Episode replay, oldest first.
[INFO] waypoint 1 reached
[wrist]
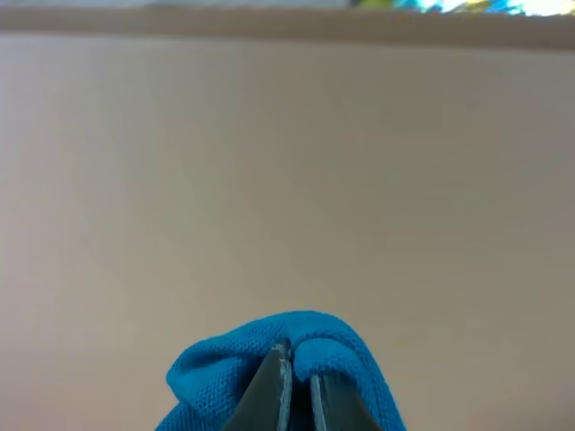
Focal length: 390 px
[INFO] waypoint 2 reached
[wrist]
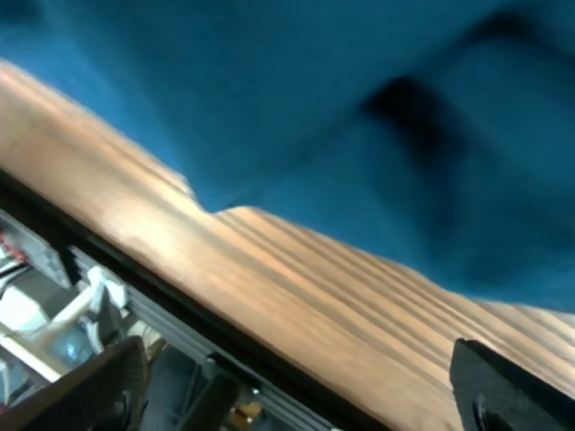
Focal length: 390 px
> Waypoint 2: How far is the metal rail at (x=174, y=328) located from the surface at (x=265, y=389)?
8.1 centimetres
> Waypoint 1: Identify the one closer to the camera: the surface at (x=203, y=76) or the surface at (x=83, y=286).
The nearer one is the surface at (x=203, y=76).
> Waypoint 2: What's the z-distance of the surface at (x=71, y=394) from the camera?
Somewhere near 6.6 centimetres.
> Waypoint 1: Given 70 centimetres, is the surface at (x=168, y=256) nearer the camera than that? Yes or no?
yes
